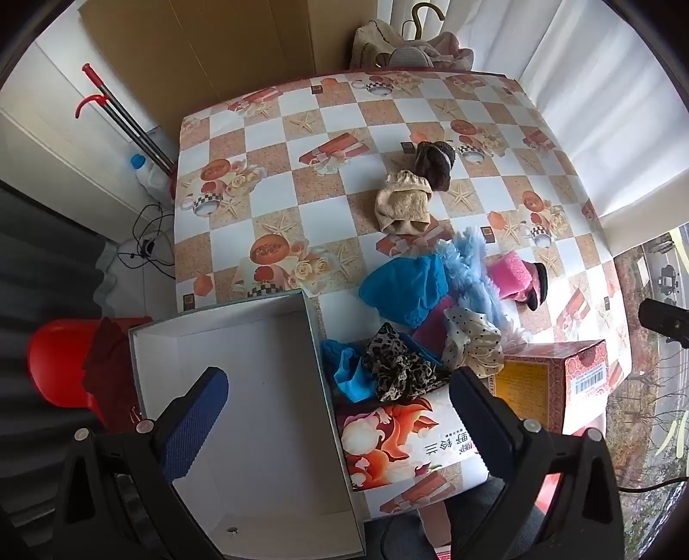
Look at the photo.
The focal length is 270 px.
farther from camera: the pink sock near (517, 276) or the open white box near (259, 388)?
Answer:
open white box
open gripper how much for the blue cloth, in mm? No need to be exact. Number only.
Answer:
87
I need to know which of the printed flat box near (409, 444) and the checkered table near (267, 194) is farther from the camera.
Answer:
checkered table
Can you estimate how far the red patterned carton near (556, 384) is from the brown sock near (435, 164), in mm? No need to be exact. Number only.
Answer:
282
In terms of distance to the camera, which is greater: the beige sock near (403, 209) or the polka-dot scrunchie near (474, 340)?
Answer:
beige sock
